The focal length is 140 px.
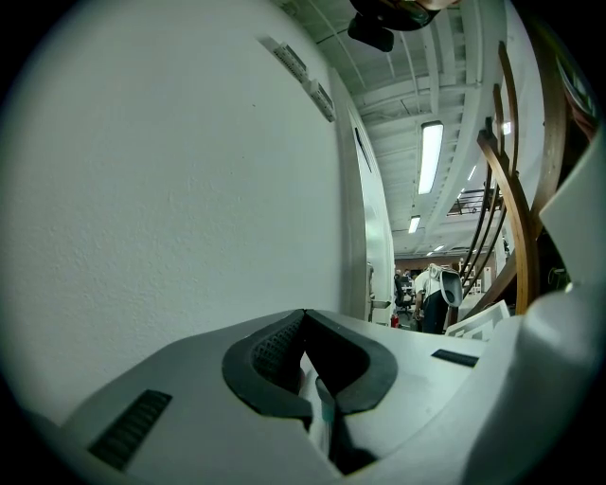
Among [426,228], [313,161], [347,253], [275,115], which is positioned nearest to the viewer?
[275,115]

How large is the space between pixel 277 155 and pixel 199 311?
142 mm

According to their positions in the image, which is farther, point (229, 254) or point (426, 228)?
point (426, 228)

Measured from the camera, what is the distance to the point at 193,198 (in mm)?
66

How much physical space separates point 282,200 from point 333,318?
0.107 meters

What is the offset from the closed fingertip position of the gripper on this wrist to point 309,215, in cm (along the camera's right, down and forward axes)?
(-0.1, -8.5, 5.8)

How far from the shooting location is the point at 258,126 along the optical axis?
0.107m

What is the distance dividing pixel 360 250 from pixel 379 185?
123.4 centimetres

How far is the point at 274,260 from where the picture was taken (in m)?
0.115

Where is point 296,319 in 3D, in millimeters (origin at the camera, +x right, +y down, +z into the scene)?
(-5, 54, 92)

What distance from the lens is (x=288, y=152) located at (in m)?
0.142

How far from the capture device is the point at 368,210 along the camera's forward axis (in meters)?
0.539

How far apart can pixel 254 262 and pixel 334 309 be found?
16.2 centimetres

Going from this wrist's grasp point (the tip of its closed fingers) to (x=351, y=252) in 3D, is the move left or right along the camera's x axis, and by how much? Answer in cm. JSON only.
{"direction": "right", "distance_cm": 8.8}

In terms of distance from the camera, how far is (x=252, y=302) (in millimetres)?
93

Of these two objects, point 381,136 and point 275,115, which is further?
point 381,136

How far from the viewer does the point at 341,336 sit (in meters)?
0.068

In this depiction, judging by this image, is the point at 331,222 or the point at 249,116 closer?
the point at 249,116

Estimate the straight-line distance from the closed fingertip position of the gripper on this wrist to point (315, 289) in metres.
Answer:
0.057

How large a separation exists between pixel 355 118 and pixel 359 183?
2.644ft

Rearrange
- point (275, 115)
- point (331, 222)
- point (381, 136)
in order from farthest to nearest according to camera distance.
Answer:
point (381, 136) > point (331, 222) > point (275, 115)

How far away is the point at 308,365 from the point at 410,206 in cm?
356.0

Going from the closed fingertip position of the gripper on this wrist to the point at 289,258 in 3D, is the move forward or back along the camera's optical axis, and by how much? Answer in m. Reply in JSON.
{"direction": "forward", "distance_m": 0.022}

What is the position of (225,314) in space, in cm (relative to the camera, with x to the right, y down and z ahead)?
(-4.7, 4.4, 7.6)

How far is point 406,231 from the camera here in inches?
153.46

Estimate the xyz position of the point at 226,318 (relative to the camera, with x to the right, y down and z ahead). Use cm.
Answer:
(-4.7, 4.7, 7.5)

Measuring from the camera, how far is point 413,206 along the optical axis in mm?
2651
